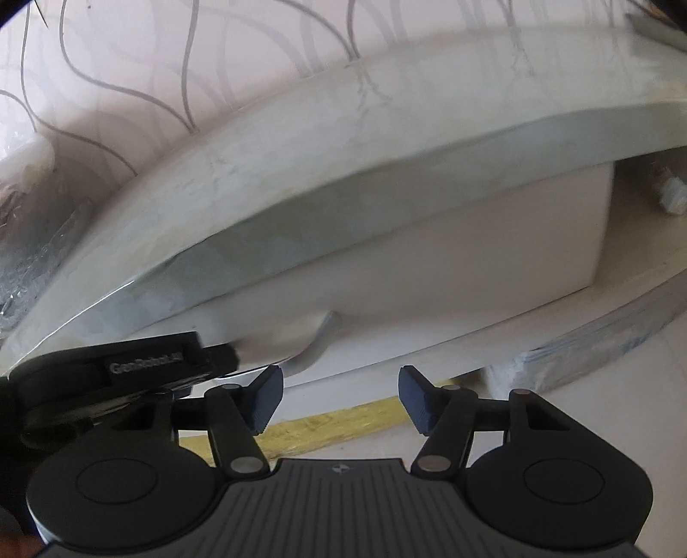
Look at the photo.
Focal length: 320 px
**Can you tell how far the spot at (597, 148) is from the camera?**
10.8 centimetres

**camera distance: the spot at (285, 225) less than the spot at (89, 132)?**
yes

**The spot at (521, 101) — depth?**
12.2 centimetres

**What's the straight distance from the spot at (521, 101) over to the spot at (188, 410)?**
19.4 centimetres

